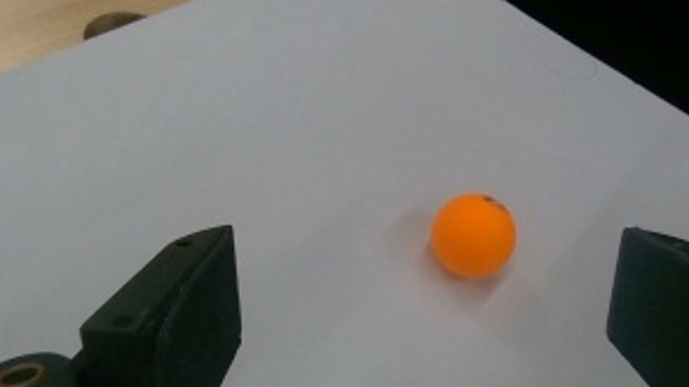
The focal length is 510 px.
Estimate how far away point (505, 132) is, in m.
0.321
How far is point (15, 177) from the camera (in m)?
0.233
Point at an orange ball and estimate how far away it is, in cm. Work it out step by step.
Position in the image: (474, 233)
Opposite edges: (432, 236), (514, 236)
Size in pixels = 514 - 432 = 82 px
Actual size ~ 3.8 cm
Depth = focal length * actual size / size in pixels = 510 * 3.8 / 82 = 23.6 cm
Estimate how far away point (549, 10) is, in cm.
54.7
